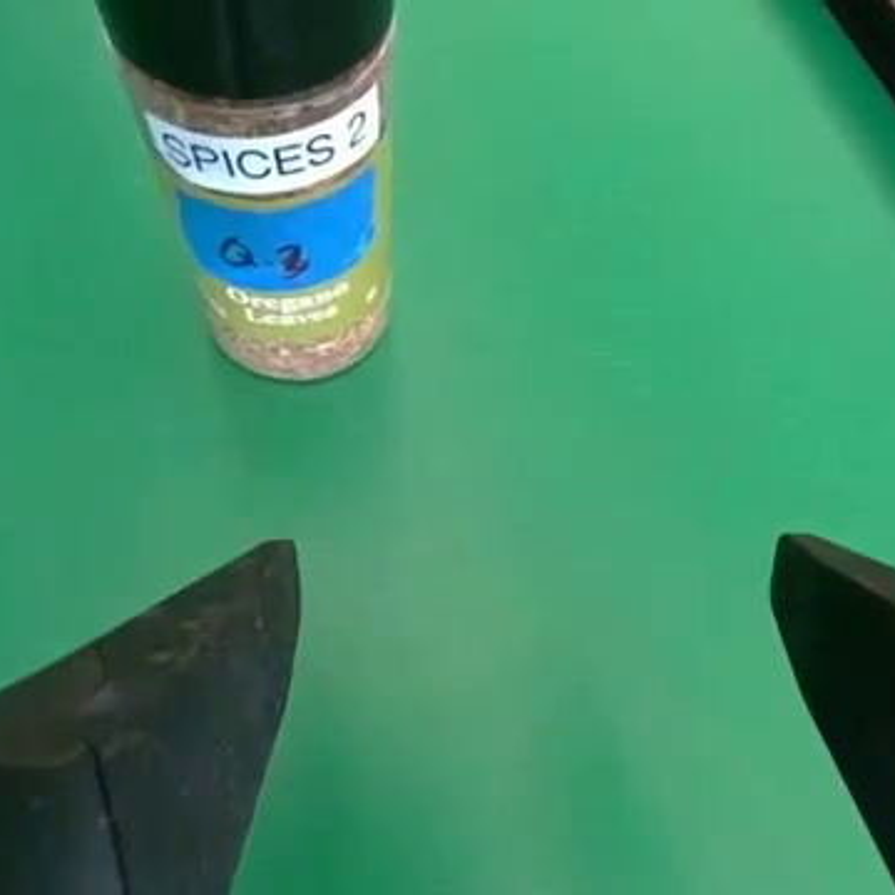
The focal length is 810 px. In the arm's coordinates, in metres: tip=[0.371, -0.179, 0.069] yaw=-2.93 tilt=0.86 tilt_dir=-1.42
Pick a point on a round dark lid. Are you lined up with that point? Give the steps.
Round dark lid: at (229, 48)
Spot straight below the gripper: (473, 685)
Gap right in the picture: about -0.044 m
Gap up in the picture: about 0.066 m
Picture right, in the arm's axes = (cos(yaw), sin(yaw)) = (cos(-2.93), sin(-2.93)) = (-0.978, -0.210)
Picture up, in the arm's axes = (-sin(yaw), cos(yaw)) = (0.210, -0.978)
Move = gap right * picture right + gap up * picture up = -0.044 * (-0.978, -0.210) + 0.066 * (0.210, -0.978) = (0.057, -0.055) m
New position = tip + move = (0.371, -0.179) + (0.057, -0.055) = (0.428, -0.234) m
Distance to move = sqrt(0.057^2 + (-0.055)^2) = 0.079 m
Lined up (within 0.02 m)? 0.079 >= 0.02, so no
